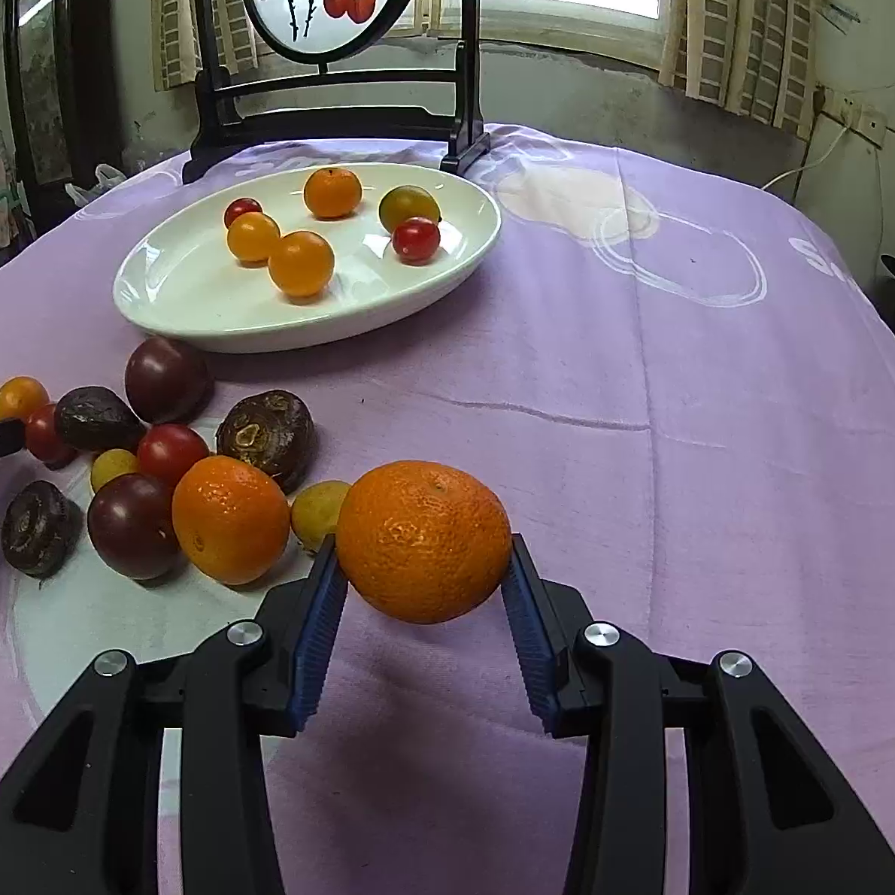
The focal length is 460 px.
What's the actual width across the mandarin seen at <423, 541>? 4.3 cm
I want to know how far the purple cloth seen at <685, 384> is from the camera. 21.3 cm
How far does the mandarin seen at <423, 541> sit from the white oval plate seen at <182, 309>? 23.7 cm
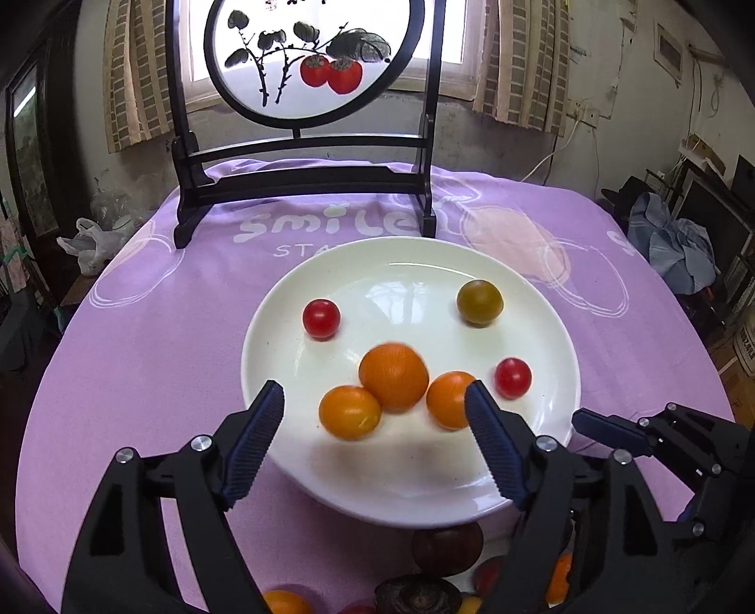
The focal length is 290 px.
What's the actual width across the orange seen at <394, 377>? 3.9 cm
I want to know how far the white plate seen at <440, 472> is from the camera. 16.1 cm
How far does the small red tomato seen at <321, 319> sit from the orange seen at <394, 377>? 7.9 cm
